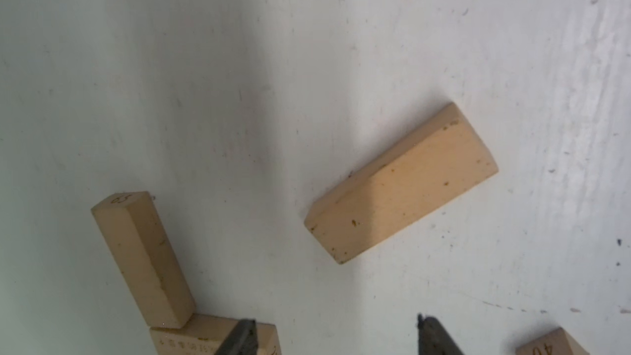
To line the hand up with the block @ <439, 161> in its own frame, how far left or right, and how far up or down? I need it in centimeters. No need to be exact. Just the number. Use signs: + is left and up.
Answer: -3, 3
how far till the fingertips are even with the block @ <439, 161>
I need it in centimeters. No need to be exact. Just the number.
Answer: 4
